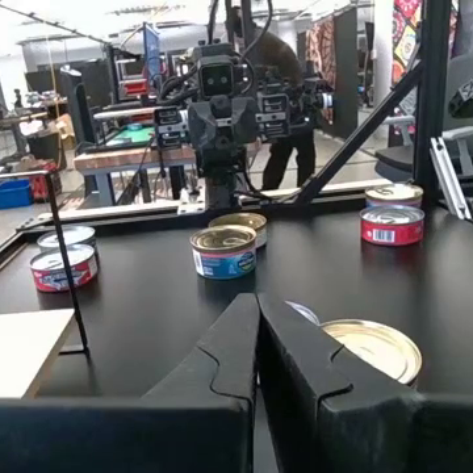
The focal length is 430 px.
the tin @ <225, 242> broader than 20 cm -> Nope.
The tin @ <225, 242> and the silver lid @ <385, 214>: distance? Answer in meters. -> 0.237
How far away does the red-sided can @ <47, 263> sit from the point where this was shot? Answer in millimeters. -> 569
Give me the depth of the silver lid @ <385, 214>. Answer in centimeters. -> 61.0
